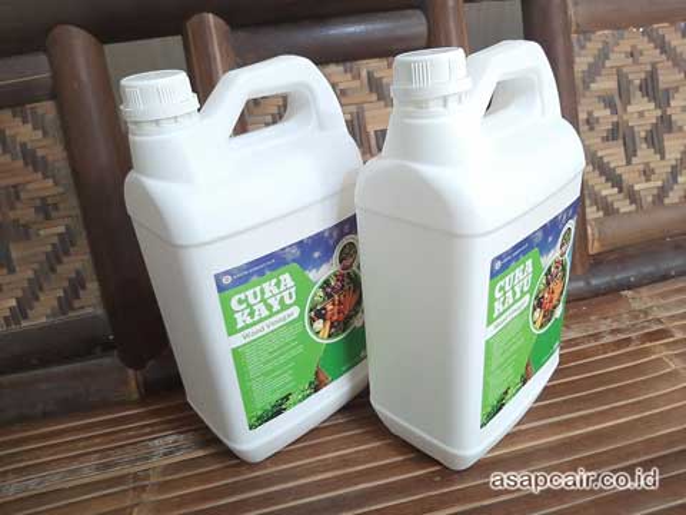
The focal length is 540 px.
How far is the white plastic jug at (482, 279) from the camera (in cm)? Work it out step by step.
Endpoints: (508, 40), (451, 469)
True span ≈ 35.8 cm
Span in pixels = sqrt((508 - 451)^2 + (469 - 40)^2) = 433 px
Depth = focal length * true span / span in pixels = 540 * 35.8 / 433 = 44.6 cm
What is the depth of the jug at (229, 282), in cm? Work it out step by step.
Endpoints: (232, 70), (278, 451)
True span ≈ 33.1 cm
Span in pixels = sqrt((278 - 232)^2 + (451 - 70)^2) = 384 px
Depth = focal length * true span / span in pixels = 540 * 33.1 / 384 = 46.5 cm
